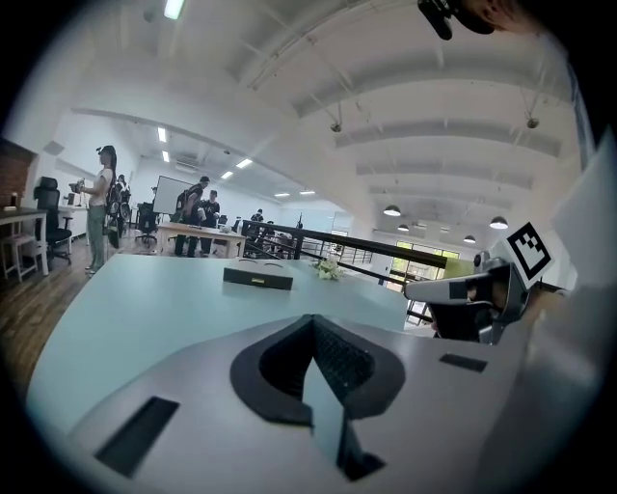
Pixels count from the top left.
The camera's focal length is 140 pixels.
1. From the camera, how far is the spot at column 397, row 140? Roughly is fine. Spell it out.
Two hundred eighty-one centimetres
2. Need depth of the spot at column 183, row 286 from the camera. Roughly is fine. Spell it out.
Thirty-three centimetres
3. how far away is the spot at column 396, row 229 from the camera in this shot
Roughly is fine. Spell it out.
Five hundred thirty-seven centimetres
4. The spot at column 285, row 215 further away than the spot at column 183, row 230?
Yes
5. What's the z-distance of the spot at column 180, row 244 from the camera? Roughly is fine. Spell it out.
Two hundred twenty-eight centimetres
